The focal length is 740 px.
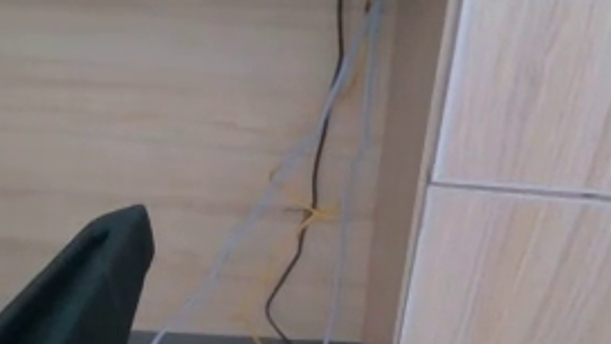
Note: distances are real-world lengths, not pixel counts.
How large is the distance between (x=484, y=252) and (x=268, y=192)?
645 mm

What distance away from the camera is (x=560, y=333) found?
52.1 cm

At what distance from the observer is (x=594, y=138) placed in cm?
41.1

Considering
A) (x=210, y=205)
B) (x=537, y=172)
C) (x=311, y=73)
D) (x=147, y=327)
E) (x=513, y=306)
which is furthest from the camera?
(x=147, y=327)

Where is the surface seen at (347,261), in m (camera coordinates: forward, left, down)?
(1.171, -0.066, 0.141)

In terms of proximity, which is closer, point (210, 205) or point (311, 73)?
point (311, 73)

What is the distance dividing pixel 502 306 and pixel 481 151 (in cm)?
13.8

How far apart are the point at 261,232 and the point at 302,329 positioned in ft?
0.758

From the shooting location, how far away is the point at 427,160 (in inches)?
17.21

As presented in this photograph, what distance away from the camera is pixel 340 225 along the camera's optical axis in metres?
1.126

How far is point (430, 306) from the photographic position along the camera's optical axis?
514 mm

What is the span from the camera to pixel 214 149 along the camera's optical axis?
106.1 cm

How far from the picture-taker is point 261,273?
1.208 meters

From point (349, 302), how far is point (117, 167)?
1.364 ft

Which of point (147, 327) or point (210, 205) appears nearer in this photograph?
point (210, 205)

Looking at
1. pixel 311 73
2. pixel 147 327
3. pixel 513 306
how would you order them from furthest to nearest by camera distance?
pixel 147 327, pixel 311 73, pixel 513 306

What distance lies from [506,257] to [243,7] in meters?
0.545

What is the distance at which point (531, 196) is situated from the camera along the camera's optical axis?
44.1 cm

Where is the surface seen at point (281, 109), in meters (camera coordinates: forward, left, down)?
(1.005, 0.028, -0.077)

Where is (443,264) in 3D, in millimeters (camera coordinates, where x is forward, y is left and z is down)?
(485, -90, 60)

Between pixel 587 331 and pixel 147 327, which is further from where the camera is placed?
pixel 147 327

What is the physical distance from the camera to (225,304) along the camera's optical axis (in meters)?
1.269

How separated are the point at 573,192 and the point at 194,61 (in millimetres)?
633
